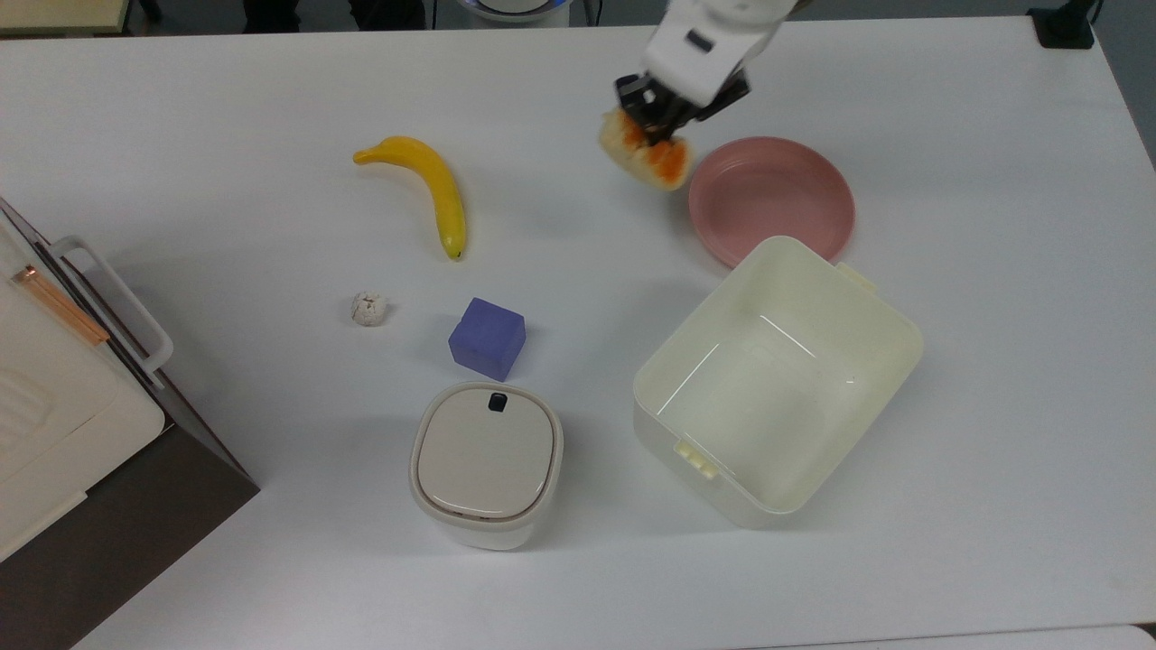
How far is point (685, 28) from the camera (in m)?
0.60
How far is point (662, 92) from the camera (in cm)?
72.0
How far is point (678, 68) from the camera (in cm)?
59.8
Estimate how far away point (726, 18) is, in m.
0.59
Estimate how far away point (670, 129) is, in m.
0.79
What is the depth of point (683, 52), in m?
0.60
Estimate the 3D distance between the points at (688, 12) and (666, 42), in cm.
2.8
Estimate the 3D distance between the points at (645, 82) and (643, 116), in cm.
4.3
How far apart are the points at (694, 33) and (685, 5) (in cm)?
2.2
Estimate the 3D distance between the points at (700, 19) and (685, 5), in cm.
1.5
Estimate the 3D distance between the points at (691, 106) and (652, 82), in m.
0.06
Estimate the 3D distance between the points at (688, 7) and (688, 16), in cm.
0.7
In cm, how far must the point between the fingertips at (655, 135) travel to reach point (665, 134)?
1.8
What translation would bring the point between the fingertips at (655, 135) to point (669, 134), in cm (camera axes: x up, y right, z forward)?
-0.4, 1.2, -2.0
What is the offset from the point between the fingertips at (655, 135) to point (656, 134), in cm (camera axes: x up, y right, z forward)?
-0.5, -0.2, -2.6
